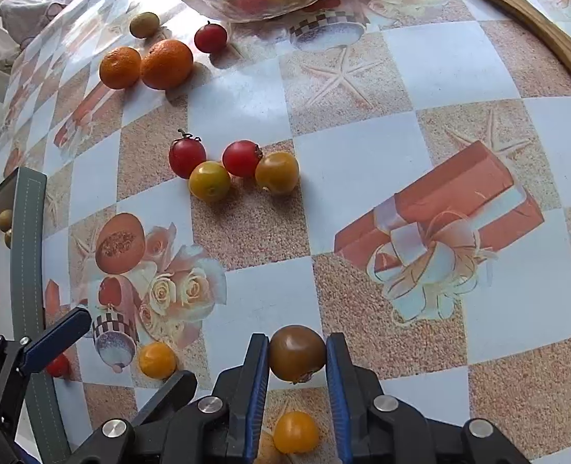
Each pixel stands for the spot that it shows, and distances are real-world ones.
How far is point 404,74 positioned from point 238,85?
10.0 centimetres

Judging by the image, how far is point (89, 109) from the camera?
24.4cm

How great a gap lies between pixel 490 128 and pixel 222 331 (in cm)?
17.6

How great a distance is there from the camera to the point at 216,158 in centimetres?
18.1

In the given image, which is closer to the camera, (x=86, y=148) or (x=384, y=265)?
(x=384, y=265)

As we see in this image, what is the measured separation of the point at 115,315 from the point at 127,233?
0.183ft

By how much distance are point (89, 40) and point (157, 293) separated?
341 millimetres

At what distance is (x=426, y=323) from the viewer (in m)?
0.129

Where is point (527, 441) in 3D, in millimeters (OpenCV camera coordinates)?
(120, 100, 97)

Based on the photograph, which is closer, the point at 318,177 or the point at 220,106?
the point at 318,177

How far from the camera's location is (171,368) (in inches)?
6.23

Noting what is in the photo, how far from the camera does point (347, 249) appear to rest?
0.147 meters

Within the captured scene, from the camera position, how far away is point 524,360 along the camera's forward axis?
108 mm

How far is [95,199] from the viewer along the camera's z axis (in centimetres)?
21.4

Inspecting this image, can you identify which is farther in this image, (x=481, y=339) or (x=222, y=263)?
(x=222, y=263)

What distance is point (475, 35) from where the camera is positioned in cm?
14.1

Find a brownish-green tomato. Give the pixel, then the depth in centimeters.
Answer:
[296, 353], 10.8 centimeters

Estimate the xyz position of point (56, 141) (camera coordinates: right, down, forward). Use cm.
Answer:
(-23.6, -10.0, 25.9)
